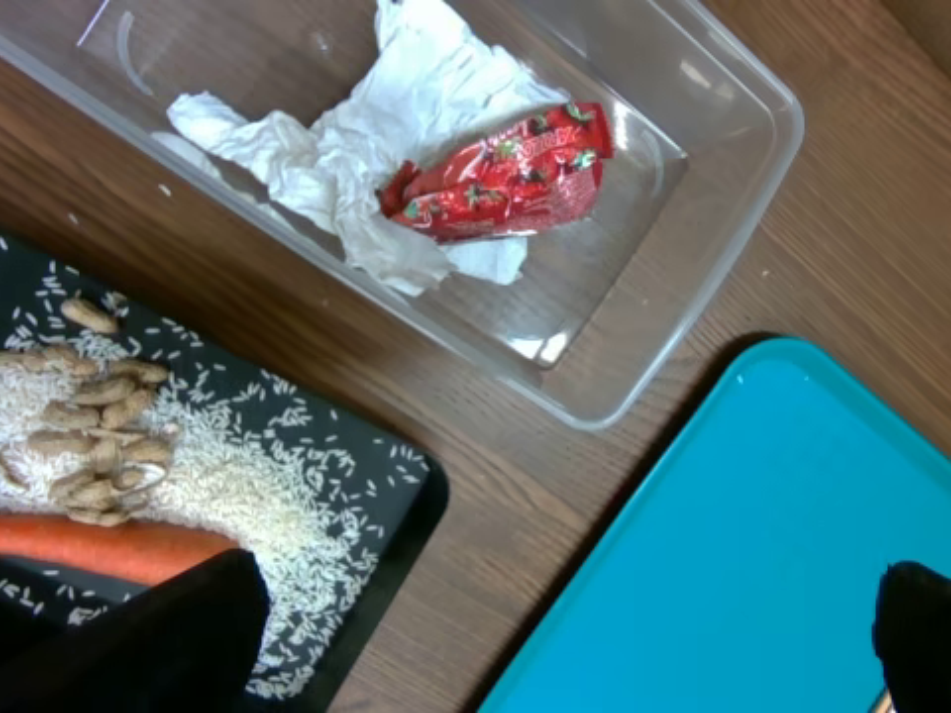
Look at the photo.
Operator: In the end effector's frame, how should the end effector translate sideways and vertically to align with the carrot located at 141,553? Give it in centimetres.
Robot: To center the carrot located at 141,553 on the tool axis, the gripper moves 21.7 cm to the left and 15.7 cm down.
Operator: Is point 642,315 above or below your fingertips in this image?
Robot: Point 642,315 appears above the fingertips in the image.
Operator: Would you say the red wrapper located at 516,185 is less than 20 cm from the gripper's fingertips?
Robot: No
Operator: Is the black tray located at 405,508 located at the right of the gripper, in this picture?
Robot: No
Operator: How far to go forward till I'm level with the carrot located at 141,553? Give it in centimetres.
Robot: About 17.3 cm along the axis.
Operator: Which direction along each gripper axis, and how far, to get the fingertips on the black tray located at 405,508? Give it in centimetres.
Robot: The TCP reaches the black tray located at 405,508 after a tool-frame translation of 9.7 cm to the left, 16.7 cm down and 22.2 cm forward.
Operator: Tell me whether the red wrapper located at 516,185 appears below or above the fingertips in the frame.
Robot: The red wrapper located at 516,185 appears above the fingertips in the frame.
